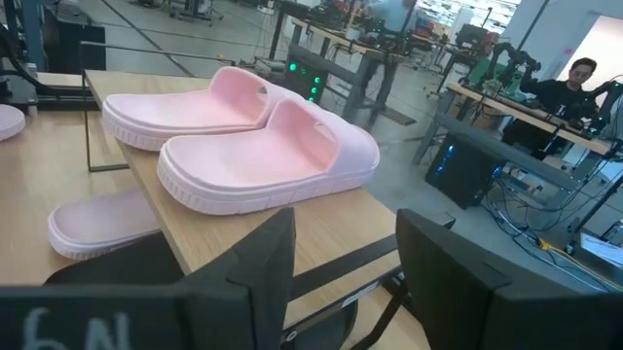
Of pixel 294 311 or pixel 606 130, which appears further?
pixel 606 130

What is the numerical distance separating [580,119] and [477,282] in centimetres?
344.1

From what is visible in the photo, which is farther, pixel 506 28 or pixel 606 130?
pixel 506 28

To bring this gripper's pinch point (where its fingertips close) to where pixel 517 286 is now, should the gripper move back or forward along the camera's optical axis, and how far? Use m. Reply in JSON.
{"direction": "back", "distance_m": 0.050}

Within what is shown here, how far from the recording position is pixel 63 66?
2025 millimetres

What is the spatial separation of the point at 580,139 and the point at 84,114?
3.17 m

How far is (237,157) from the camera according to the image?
253 mm

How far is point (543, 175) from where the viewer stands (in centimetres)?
269.4

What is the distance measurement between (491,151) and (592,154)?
841 mm

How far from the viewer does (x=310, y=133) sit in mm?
308

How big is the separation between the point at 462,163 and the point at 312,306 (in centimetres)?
298.9

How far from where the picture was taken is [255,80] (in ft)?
1.11

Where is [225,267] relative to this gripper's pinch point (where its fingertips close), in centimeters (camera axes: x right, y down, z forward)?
(-2.9, 0.1, -4.3)

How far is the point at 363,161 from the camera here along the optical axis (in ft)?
0.97

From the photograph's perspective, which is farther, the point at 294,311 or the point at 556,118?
the point at 556,118

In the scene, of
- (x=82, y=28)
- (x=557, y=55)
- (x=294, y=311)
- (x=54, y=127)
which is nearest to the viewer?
(x=294, y=311)

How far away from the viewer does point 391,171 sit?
3019 mm

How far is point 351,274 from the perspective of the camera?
8.72 inches

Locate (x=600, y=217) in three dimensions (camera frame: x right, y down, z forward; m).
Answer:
(2.831, 0.417, 3.100)

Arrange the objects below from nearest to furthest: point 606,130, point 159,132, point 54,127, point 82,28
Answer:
point 159,132
point 54,127
point 82,28
point 606,130

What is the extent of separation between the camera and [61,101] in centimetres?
57.1

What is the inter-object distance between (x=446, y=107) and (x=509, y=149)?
2.351 ft

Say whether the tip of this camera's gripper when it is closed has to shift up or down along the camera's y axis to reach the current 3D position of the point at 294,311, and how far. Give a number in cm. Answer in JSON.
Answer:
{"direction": "down", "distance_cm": 6.0}

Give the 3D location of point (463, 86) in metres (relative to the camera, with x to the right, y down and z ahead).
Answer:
(1.430, -0.838, 2.984)

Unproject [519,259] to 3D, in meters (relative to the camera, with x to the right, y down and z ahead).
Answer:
(1.596, 0.649, 2.431)

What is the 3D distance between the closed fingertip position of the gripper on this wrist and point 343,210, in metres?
0.18

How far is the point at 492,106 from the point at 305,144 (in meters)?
3.02
